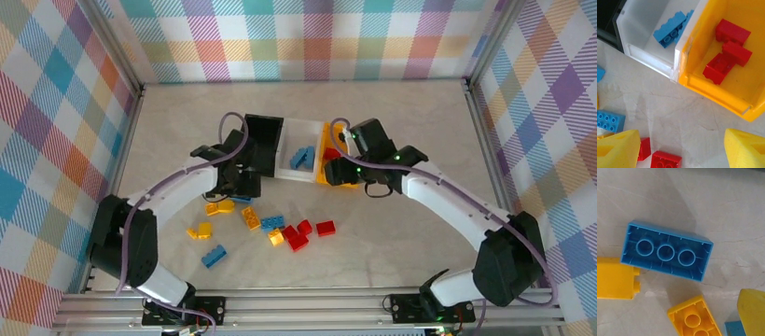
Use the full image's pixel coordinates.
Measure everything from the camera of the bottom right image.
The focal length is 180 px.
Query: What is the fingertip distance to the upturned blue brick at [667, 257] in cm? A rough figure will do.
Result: 5 centimetres
